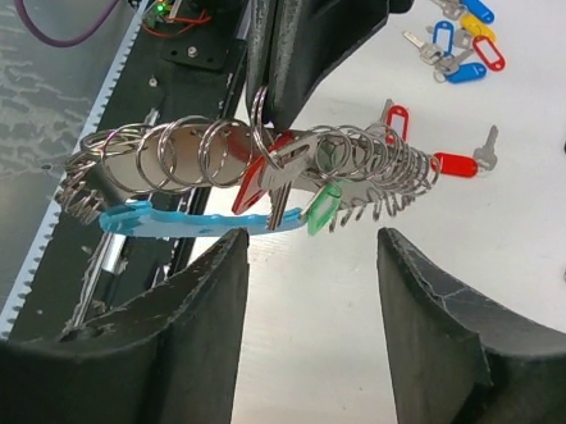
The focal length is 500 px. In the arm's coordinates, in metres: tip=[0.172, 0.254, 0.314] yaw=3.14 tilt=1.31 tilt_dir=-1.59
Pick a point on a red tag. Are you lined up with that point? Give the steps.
Red tag: pixel (250, 192)
Going straight down, the gripper lands at: (289, 346)
Offset right in the image ≈ -0.020 m
Offset up in the image ≈ 0.020 m
Image right, in the arm's axes = (cos(yaw), sin(yaw)) = (cos(3.14), sin(3.14)) = (-1.000, 0.002)
Image up, in the arm's axes = (-sin(yaw), cos(yaw)) = (-0.002, -1.000)
Move = offset right × image right + offset up × image up = -0.020 × (-1.000, 0.002) + 0.020 × (-0.002, -1.000) = (0.020, -0.020) m
New position = tip + move = (0.172, 0.254) + (0.020, -0.020) = (0.192, 0.234) m
Length of the move = √(0.020² + (-0.020)²) = 0.028 m
Lined up (within 0.02 m)? 0.028 ≥ 0.02, so no
